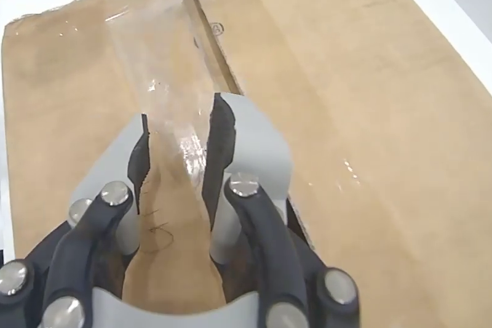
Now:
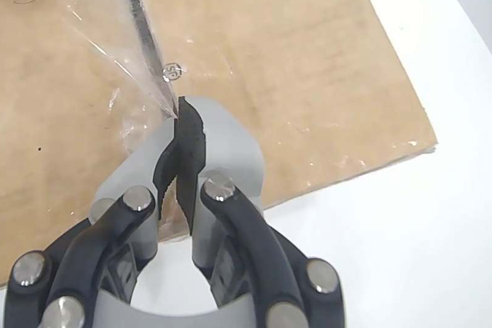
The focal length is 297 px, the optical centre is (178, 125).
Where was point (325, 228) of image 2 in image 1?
out of view
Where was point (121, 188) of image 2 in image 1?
moved
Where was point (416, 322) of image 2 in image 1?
out of view
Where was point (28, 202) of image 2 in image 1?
out of view
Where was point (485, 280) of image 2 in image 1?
out of view
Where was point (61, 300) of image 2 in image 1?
on the gripper
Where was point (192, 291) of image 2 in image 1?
out of view
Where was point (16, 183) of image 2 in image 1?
out of view
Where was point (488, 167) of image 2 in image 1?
out of view
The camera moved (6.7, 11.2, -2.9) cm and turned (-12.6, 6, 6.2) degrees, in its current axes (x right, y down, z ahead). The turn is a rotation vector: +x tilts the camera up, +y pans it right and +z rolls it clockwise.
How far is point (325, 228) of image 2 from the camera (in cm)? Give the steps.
Same point in image 1: out of view, so can't triangulate
Depth ≈ 29.1 cm
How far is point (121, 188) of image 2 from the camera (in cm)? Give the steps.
Same point in image 1: it moved, so can't triangulate
Depth ≈ 9.3 cm
